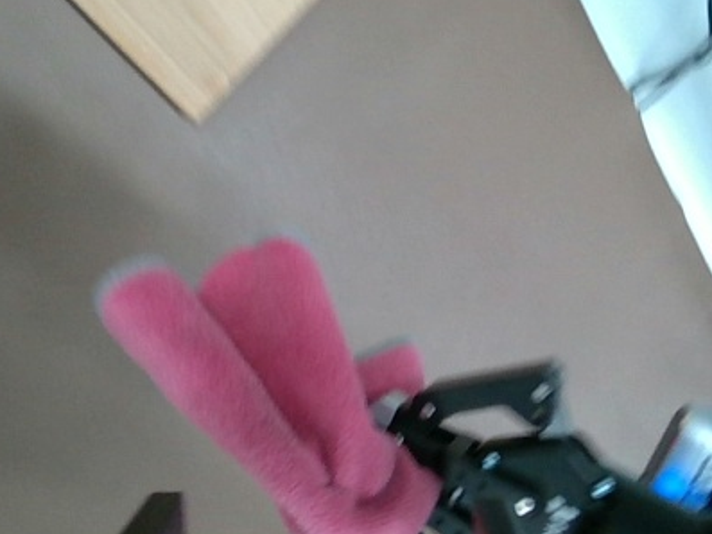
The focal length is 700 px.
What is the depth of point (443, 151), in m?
0.641
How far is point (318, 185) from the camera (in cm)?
58.0
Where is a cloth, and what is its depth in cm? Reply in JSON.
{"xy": [275, 391], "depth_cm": 22.4}
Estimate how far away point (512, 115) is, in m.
0.673
